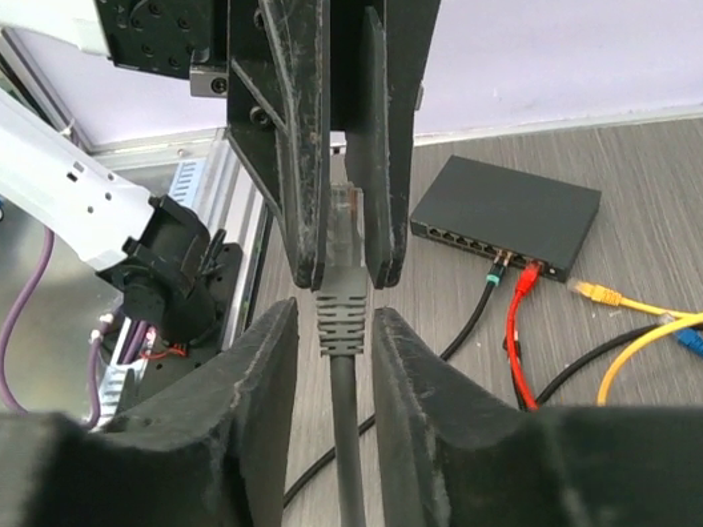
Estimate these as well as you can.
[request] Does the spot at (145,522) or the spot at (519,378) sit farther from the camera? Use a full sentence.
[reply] Of the spot at (145,522) and the spot at (519,378), the one farther from the camera is the spot at (519,378).
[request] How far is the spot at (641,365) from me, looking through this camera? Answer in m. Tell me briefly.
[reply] The spot at (641,365) is at a depth of 0.468 meters.
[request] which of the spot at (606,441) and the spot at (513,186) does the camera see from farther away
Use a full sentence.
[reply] Seen from the camera, of the spot at (606,441) and the spot at (513,186) the further one is the spot at (513,186).
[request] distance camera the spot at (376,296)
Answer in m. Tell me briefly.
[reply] The spot at (376,296) sits 0.563 meters from the camera.
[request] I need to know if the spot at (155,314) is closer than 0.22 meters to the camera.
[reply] No.
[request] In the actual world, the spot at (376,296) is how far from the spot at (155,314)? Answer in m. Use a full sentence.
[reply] The segment joining the spot at (376,296) and the spot at (155,314) has a length of 0.205 meters.
